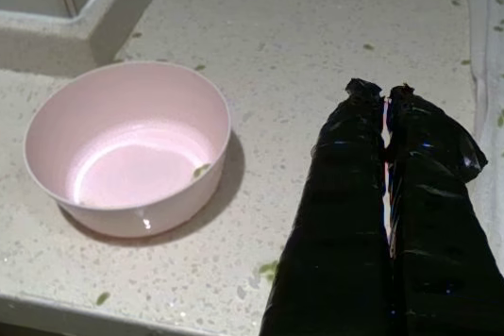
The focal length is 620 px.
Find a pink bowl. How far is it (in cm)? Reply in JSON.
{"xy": [126, 136], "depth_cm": 41.7}
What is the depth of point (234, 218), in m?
0.39
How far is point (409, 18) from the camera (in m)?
0.52
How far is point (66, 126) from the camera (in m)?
0.39
